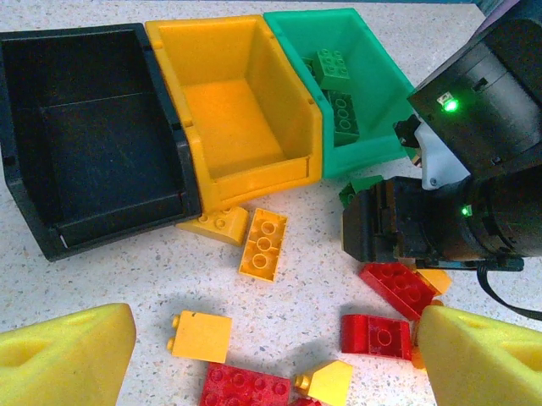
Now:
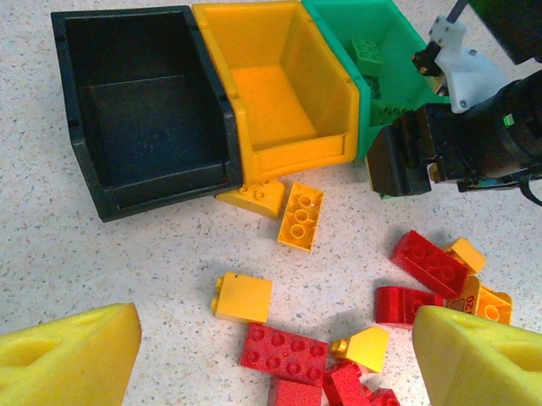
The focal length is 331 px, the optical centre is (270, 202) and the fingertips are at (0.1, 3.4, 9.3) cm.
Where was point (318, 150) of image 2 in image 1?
[280, 174]
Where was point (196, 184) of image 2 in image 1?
[152, 216]
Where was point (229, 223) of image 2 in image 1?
[190, 253]
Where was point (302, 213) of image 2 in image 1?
[265, 241]
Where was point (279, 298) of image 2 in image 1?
[242, 331]
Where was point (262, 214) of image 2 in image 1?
[224, 242]
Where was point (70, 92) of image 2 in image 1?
[6, 124]
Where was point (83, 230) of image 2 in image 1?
[31, 268]
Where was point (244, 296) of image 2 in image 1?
[201, 336]
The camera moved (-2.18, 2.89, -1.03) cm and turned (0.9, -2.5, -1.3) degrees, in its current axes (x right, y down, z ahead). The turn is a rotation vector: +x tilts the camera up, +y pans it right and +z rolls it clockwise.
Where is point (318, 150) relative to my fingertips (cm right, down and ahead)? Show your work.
Match in image 1: (280, 174)
Lens distortion: small
With the camera's turn undone = (280, 174) rotated by (-0.9, 2.5, 1.3) degrees = (295, 180)
Disparity in y = 180 − 150 = 30 px
Pixels from centre = 180 − 202 = -22 px
Depth = (focal length × move down − pixels from centre × move ahead) ÷ disparity = (331 × 2.89 − (-22) × (-1.03)) ÷ 30 = (956.59 − 22.66) ÷ 30 = 933.93 ÷ 30 = 31.1 cm
Right of the camera = (x − centre x) × depth ÷ focal length = (318 − 270) × 31.1 ÷ 331 = 4.5 cm
Down from the camera = (y − centre y) × depth ÷ focal length = (150 − 202) × 31.1 ÷ 331 = -4.9 cm
Offset = (right, down, depth) − fingertips = (4.5, -4.9, 31.1) − (0.1, 3.4, 9.3) = (4.4, -8.3, 21.8) cm
Between the fingers? no
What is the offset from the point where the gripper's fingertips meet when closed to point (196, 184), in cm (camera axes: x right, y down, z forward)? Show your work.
Match in image 1: (152, 216)
Lens distortion: small
With the camera's turn undone = (152, 216) rotated by (-0.9, 2.5, 1.3) degrees = (168, 218)
Disparity in y = 218 − 184 = 34 px
Pixels from centre = 218 − 202 = 16 px
Depth = (focal length × move down − pixels from centre × move ahead) ÷ disparity = (331 × 2.89 − 16 × (-1.03)) ÷ 34 = (956.59 − (-16.48)) ÷ 34 = 973.07 ÷ 34 = 28.6 cm
Right of the camera = (x − centre x) × depth ÷ focal length = (196 − 270) × 28.6 ÷ 331 = -6.4 cm
Down from the camera = (y − centre y) × depth ÷ focal length = (184 − 202) × 28.6 ÷ 331 = -1.6 cm
Offset = (right, down, depth) − fingertips = (-6.4, -1.6, 28.6) − (0.1, 3.4, 9.3) = (-6.5, -5.0, 19.3) cm
Between the fingers? no
